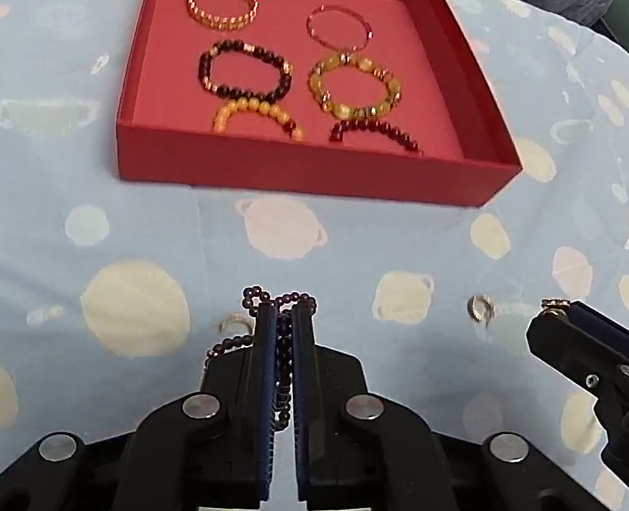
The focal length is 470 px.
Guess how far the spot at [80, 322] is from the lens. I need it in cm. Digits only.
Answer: 20
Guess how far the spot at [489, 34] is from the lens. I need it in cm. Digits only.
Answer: 44
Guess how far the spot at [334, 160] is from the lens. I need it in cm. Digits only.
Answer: 24
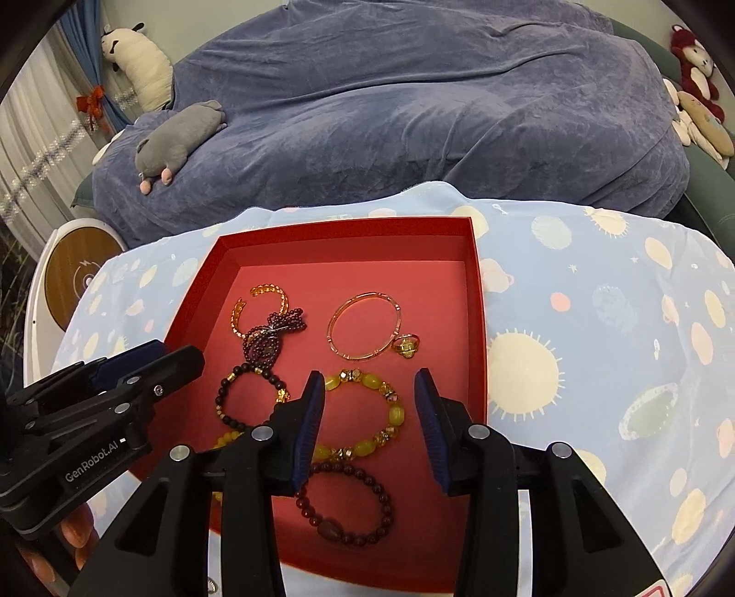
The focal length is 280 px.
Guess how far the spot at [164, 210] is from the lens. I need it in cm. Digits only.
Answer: 77
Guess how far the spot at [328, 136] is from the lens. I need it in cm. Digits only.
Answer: 62
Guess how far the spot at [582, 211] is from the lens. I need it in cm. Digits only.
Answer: 25
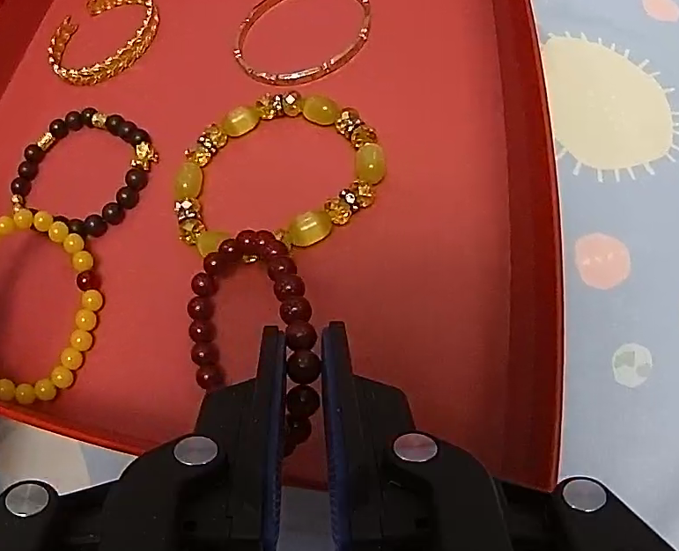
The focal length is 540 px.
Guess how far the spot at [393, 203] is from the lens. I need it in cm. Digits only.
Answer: 18
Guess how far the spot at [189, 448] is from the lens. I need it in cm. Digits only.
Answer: 8
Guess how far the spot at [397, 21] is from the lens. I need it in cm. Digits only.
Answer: 21
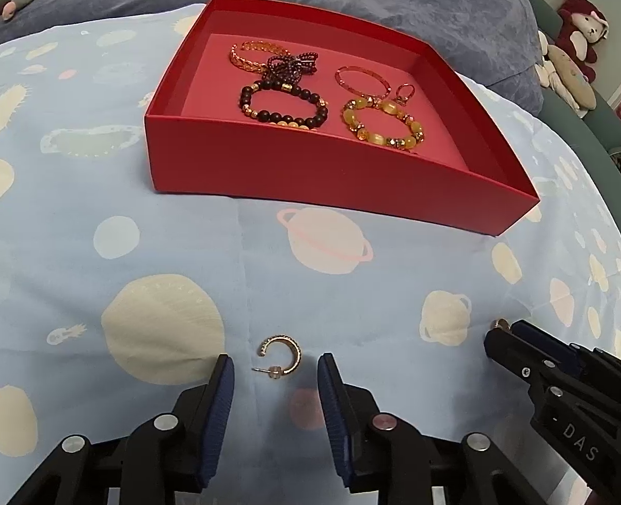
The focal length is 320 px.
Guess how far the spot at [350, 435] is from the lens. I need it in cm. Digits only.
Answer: 7
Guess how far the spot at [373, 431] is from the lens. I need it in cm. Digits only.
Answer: 7
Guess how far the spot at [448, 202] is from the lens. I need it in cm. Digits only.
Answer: 18
